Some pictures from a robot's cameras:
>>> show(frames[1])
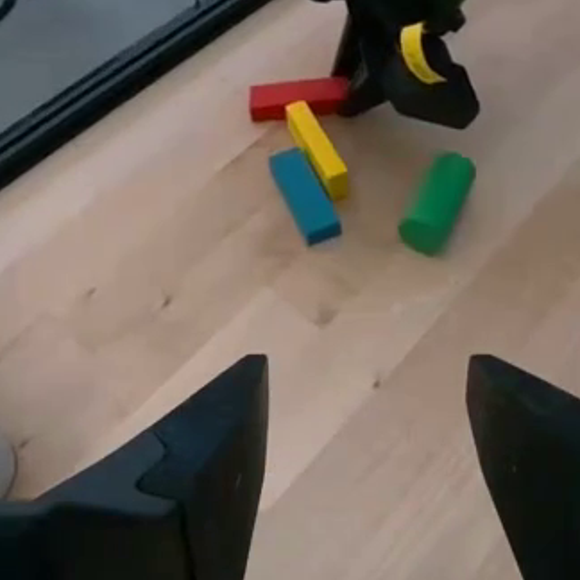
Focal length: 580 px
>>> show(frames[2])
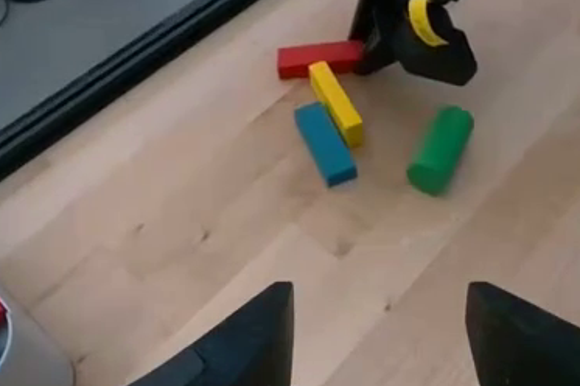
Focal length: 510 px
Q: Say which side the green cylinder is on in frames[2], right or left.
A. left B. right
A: B
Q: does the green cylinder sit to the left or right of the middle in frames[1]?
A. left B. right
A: B
